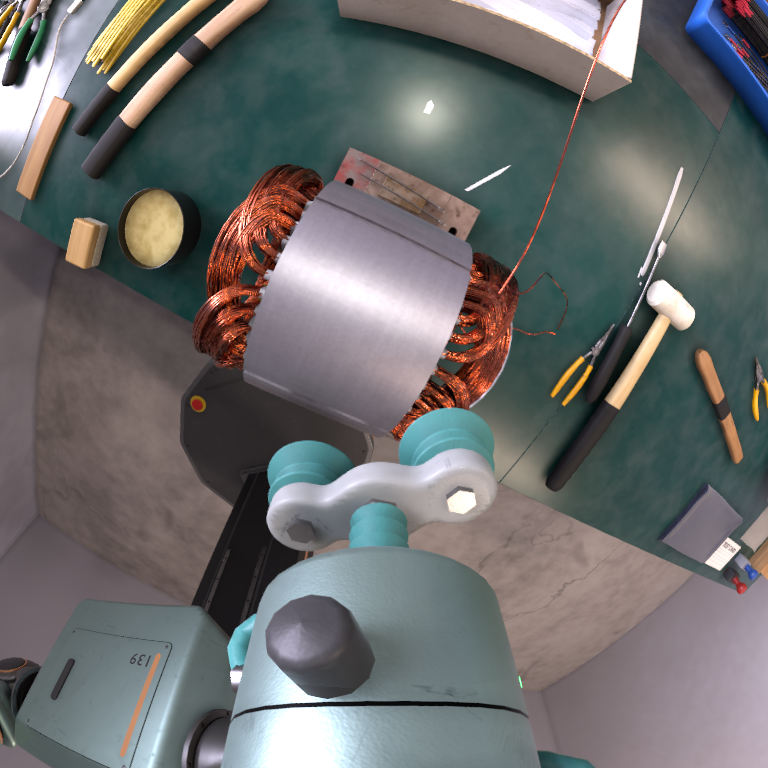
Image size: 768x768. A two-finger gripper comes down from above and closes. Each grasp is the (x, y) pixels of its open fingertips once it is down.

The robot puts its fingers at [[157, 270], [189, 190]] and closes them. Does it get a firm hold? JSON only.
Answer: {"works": true}

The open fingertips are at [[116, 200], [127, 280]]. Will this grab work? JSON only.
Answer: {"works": false, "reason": "misses"}

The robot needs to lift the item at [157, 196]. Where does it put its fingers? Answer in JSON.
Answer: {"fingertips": [[164, 270], [167, 184]]}

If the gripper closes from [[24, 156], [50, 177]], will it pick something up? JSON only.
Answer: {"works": true}

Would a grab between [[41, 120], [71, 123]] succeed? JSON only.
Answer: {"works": true}

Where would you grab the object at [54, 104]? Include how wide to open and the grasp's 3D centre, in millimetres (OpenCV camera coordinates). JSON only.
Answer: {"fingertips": [[28, 149], [53, 165]], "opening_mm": 66, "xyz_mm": [-422, -279, 283]}

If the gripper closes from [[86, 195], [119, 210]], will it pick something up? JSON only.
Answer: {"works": false, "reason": "misses"}

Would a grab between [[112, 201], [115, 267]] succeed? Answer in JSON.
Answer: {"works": false, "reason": "slips"}

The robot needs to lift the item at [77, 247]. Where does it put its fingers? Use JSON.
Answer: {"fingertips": [[82, 274], [101, 206]]}

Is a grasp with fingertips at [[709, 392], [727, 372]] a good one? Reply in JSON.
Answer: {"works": false, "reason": "finger_hits_object"}

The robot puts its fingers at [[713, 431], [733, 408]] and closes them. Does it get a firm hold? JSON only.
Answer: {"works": true}

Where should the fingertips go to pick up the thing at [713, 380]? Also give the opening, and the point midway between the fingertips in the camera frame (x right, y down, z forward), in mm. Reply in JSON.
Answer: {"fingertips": [[710, 422], [729, 399]], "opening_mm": 51, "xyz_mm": [503, 40, 426]}

